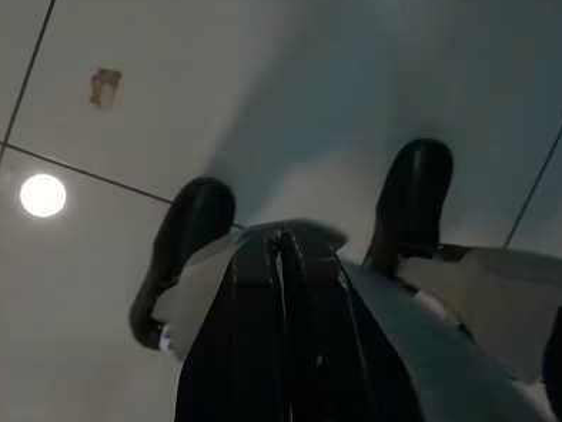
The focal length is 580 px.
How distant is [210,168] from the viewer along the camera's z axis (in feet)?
2.018

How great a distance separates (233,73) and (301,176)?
134 millimetres

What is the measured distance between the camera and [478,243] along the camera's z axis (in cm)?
70.4

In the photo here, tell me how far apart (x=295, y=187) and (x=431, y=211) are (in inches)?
5.82

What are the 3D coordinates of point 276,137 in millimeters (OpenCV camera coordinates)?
(-5, -79, 623)

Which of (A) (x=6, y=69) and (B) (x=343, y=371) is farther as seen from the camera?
(A) (x=6, y=69)

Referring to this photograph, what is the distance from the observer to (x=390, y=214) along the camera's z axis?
65.5 centimetres

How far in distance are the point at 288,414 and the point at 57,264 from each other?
1.936 ft

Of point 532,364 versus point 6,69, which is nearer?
point 532,364

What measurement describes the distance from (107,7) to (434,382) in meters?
0.563

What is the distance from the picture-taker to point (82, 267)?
61.8cm

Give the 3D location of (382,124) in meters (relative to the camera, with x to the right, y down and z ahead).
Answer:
(0.112, -0.095, 0.650)

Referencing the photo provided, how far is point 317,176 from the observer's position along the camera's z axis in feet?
2.125

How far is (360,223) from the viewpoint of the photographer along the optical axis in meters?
0.672

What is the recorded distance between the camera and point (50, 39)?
0.551m

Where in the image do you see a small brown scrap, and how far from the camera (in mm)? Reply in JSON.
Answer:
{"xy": [104, 86], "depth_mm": 575}

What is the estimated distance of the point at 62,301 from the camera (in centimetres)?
61.9

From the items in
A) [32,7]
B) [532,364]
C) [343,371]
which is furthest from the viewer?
[32,7]
